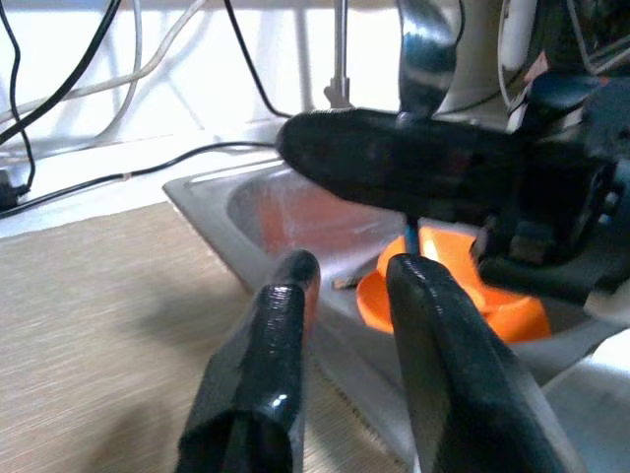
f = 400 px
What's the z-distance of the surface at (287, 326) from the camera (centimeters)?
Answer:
6.8
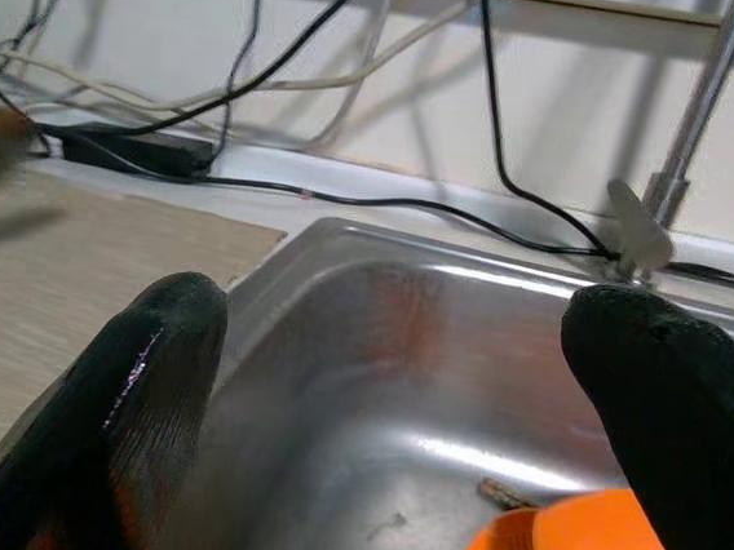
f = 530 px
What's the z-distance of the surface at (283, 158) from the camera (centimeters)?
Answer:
51.1
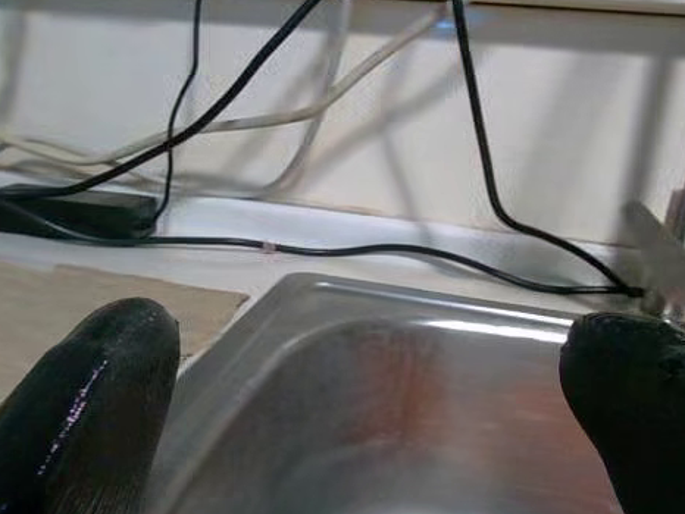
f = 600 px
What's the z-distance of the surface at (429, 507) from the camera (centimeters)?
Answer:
41.0
